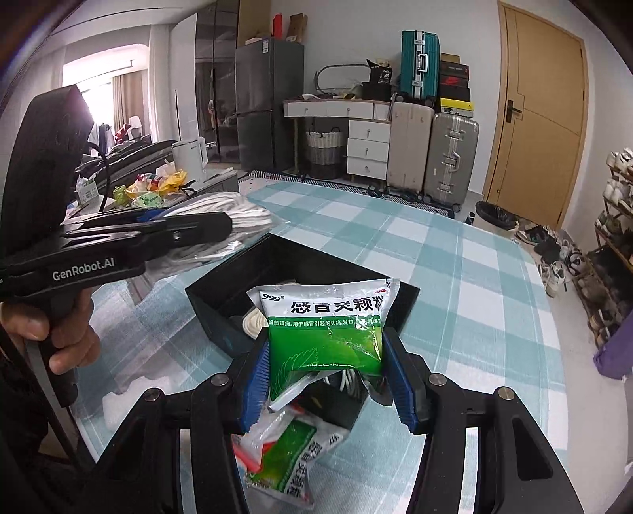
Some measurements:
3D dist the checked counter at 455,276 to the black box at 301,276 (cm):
23.1
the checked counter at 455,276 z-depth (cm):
33.3
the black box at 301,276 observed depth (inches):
10.6
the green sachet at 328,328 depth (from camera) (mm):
111
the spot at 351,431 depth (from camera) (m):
0.169
